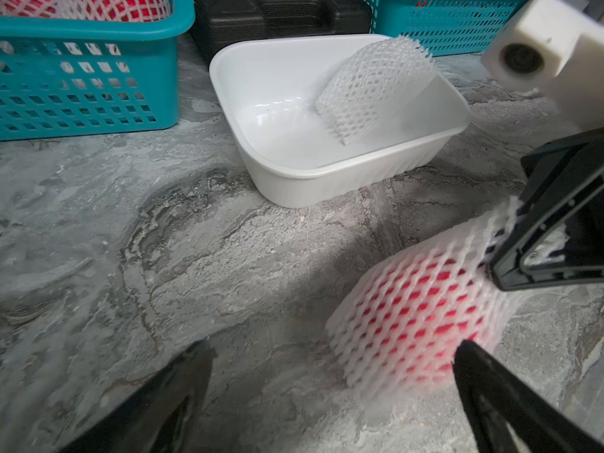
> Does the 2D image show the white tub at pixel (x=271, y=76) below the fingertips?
No.
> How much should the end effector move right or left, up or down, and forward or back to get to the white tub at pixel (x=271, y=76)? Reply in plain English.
Go 0.07 m left, 0.09 m up and 0.24 m forward.
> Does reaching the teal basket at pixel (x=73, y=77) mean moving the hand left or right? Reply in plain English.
From what I can see, left.
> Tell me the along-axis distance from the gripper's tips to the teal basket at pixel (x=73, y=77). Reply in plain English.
About 0.14 m along the axis.
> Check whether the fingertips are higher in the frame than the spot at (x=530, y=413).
Yes.
